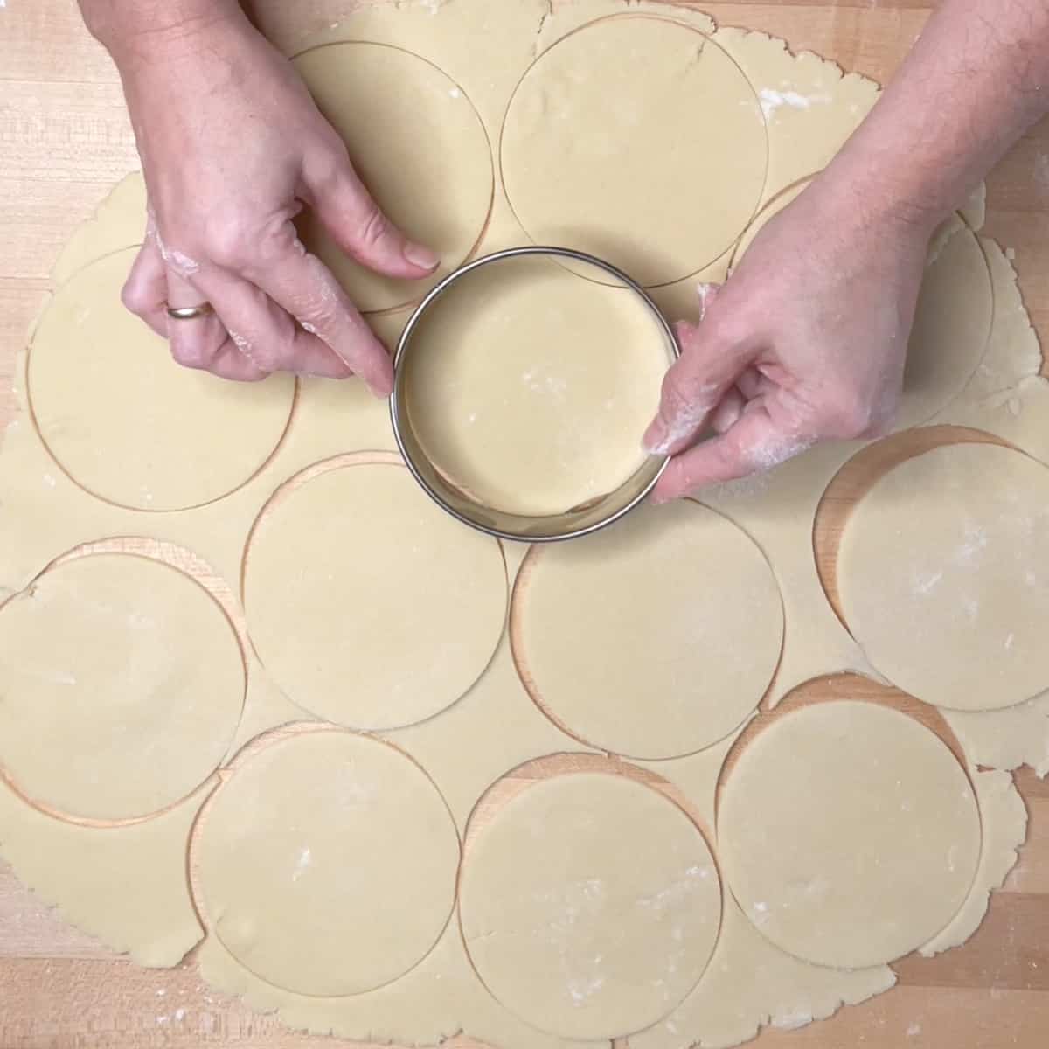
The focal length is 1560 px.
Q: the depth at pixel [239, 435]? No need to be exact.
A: ~64 cm
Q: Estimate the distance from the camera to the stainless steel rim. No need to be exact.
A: ~63 cm
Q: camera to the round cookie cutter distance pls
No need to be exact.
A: ~63 cm
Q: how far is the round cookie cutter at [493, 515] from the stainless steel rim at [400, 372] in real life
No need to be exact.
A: ~7 cm
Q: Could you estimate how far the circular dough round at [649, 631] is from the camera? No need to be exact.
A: ~64 cm
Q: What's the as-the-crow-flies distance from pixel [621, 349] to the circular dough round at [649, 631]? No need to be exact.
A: ~12 cm
